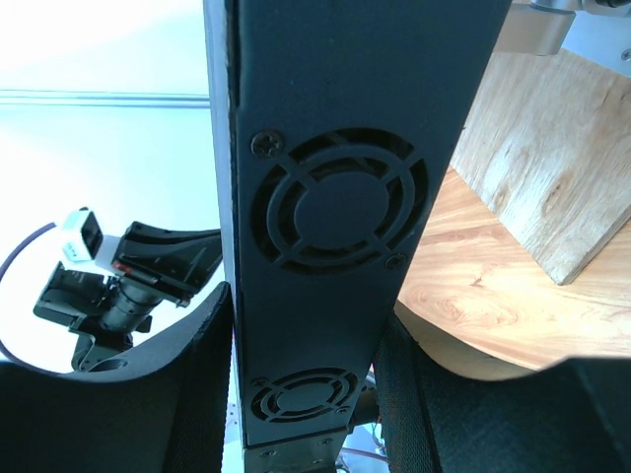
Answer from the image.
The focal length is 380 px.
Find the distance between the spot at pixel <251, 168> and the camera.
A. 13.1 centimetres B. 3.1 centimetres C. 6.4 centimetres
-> C. 6.4 centimetres
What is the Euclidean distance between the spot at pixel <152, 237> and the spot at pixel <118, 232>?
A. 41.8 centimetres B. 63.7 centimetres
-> B. 63.7 centimetres
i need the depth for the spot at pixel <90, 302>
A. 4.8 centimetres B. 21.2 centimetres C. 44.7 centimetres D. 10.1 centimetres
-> C. 44.7 centimetres
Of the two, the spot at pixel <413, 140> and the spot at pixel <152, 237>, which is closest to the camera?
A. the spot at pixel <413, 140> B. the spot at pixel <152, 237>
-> A. the spot at pixel <413, 140>
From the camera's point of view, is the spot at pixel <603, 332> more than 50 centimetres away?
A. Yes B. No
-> B. No
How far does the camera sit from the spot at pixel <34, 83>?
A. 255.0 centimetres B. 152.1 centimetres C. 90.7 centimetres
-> C. 90.7 centimetres
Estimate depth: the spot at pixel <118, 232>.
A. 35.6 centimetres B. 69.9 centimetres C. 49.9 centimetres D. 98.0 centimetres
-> D. 98.0 centimetres
